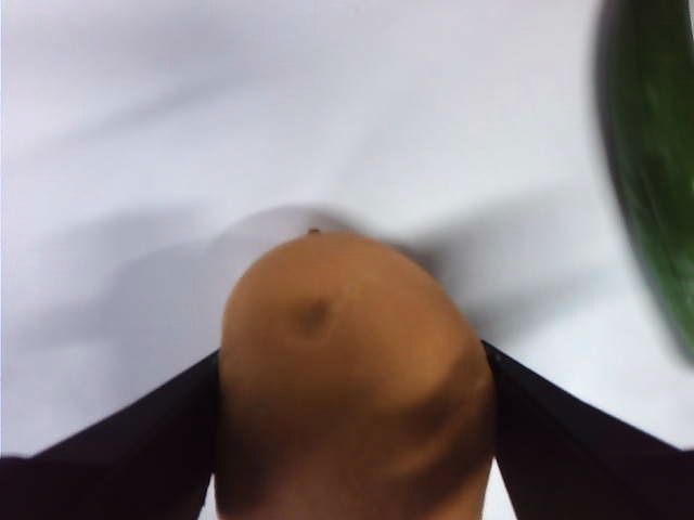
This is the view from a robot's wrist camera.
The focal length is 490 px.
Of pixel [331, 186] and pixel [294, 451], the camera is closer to pixel [294, 451].
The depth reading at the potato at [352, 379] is 89 mm.
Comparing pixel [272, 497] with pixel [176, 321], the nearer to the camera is pixel [272, 497].
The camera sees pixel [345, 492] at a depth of 84 mm.
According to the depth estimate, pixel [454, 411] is 94 mm from the camera.
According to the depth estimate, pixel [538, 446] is 96 mm from the camera.
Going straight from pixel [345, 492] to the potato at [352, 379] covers 19 mm.
